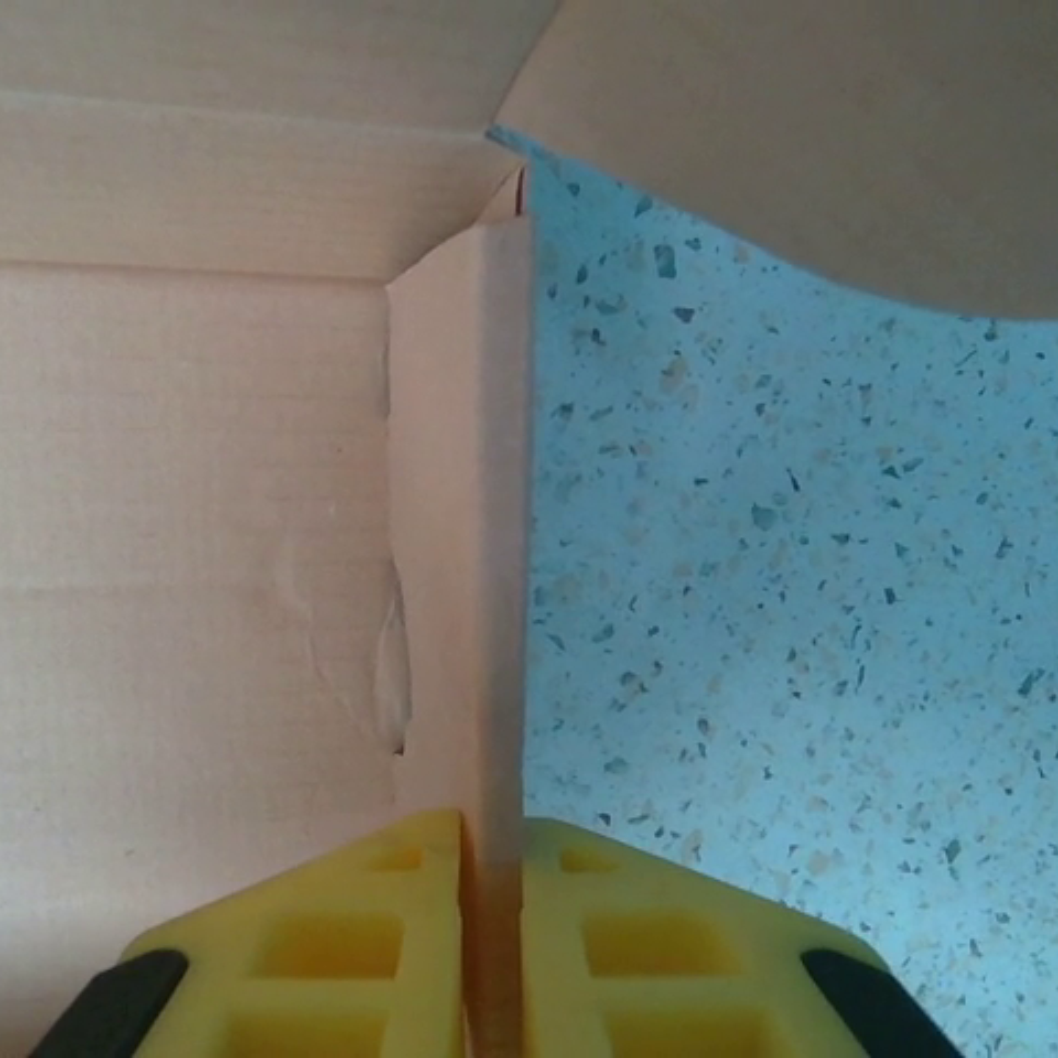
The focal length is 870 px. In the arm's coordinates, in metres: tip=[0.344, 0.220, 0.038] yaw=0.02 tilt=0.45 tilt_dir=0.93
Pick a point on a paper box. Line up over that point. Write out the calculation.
Paper box: at (486, 552)
Where the gripper would land: (432, 768)
Gap right in the image ≈ -0.003 m
Gap up in the image ≈ 0.035 m
Image right, in the arm's axes = (cos(yaw), sin(yaw)) = (cos(0.02), sin(0.02)) = (1.000, 0.020)
Image up, in the arm's axes = (-sin(yaw), cos(yaw)) = (-0.020, 1.000)
Move = gap right · image right + gap up · image up = -0.003 · (1.000, 0.020) + 0.035 · (-0.020, 1.000) = (-0.004, 0.035) m
Goal = tip + move = (0.344, 0.220) + (-0.004, 0.035) = (0.340, 0.255) m
Distance to move = √((-0.004)² + 0.035²) = 0.035 m
Lined up already (within 0.02 m)? 0.035 ≥ 0.02, so no
